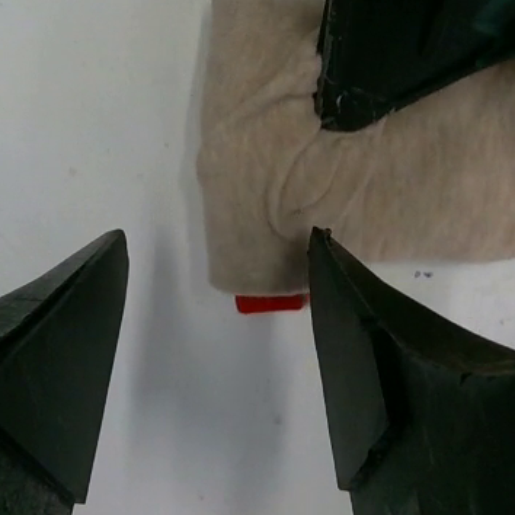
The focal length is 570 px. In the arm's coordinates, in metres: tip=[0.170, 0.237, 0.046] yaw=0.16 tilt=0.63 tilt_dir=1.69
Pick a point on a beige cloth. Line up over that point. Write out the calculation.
Beige cloth: pixel (496, 163)
Where the gripper would land: (216, 226)
Offset right in the image ~ 0.082 m
Offset up in the image ~ 0.017 m
Image right, in the arm's axes = (cos(yaw), sin(yaw)) = (cos(0.16), sin(0.16)) = (0.987, 0.159)
Image up, in the arm's axes = (-sin(yaw), cos(yaw)) = (-0.159, 0.987)
Move = offset right * image right + offset up * image up = 0.082 * (0.987, 0.159) + 0.017 * (-0.159, 0.987) = (0.078, 0.030) m
New position = tip + move = (0.170, 0.237) + (0.078, 0.030) = (0.248, 0.267) m
Length of the move = sqrt(0.078**2 + 0.030**2) = 0.084 m
Lined up before the move (within 0.02 m)? 0.084 >= 0.02, so no
